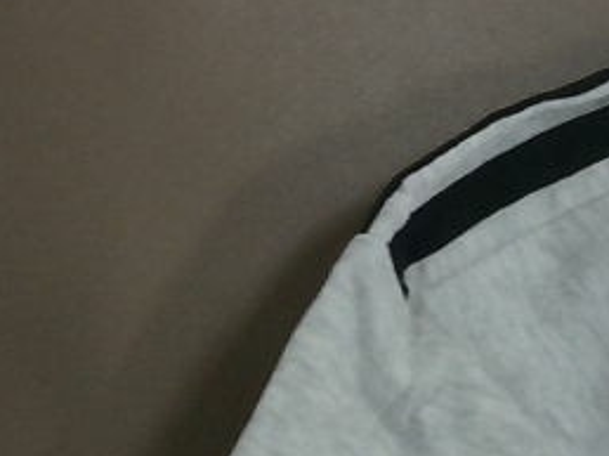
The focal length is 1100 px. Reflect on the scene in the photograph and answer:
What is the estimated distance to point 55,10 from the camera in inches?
8.62

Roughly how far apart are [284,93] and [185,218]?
1.46 inches

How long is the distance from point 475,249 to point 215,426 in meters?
0.071

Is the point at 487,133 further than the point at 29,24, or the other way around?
the point at 487,133

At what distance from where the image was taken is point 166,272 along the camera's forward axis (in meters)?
0.216

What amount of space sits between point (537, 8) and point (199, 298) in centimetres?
11.7

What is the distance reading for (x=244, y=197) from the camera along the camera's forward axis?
0.744ft

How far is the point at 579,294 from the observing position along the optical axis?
0.833 ft

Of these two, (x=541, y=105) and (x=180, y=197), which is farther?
(x=541, y=105)

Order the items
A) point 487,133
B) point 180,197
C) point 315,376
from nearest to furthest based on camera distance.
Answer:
1. point 315,376
2. point 180,197
3. point 487,133

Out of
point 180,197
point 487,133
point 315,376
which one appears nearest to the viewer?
point 315,376

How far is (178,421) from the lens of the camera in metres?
0.210

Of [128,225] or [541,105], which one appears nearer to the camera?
[128,225]

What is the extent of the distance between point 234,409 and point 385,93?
8.0 cm

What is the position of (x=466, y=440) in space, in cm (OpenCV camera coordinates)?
(3.2, 4.3, 22.1)

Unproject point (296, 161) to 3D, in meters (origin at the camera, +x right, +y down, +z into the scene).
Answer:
(-0.002, -0.014, 0.234)

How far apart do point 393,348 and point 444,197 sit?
4.1 cm

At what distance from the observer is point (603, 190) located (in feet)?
0.858

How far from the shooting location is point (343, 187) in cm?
23.7

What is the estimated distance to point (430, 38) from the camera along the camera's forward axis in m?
0.256

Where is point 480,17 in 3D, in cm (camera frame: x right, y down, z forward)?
(4.2, -5.0, 26.4)

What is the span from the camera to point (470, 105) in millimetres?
257

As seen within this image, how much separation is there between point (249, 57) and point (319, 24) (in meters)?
0.020
